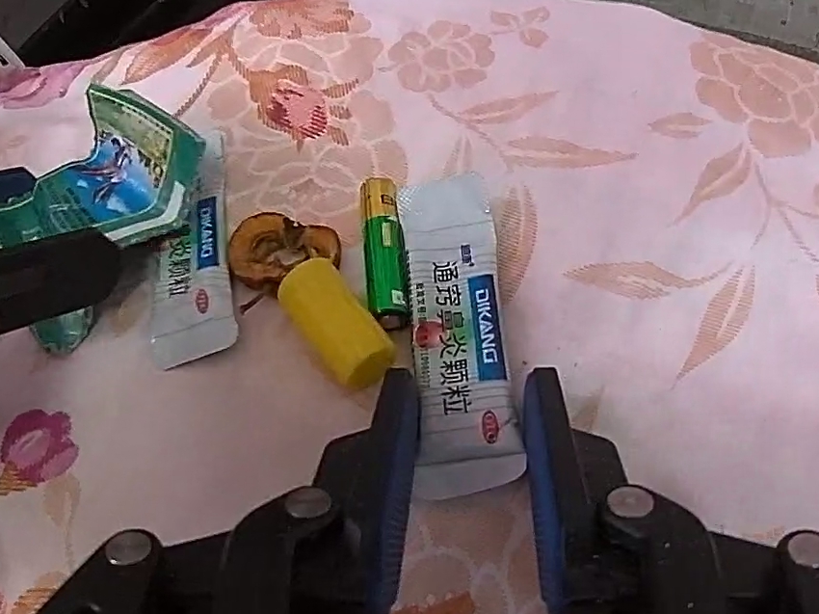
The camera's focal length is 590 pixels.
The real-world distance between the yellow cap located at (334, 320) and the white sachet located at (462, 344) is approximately 3 centimeters.
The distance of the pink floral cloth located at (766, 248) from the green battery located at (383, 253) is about 10 centimeters.
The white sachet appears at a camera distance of 13 centimeters.
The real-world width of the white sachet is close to 2 centimeters.
